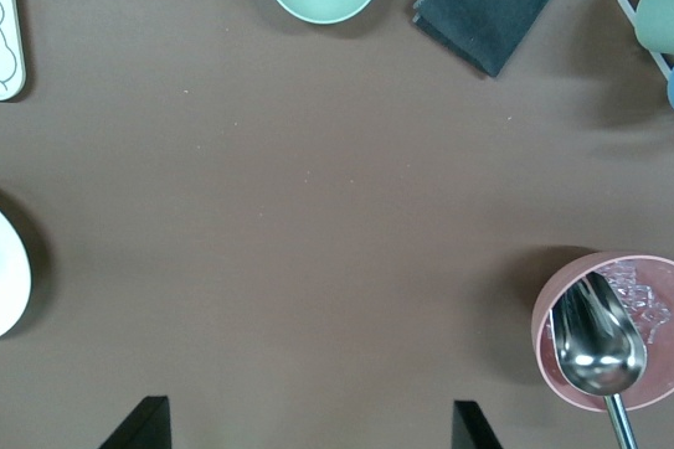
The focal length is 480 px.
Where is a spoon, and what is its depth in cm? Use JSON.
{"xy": [601, 352], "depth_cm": 56.0}
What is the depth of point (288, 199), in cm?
58.6
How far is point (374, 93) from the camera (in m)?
0.55
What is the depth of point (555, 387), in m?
0.56
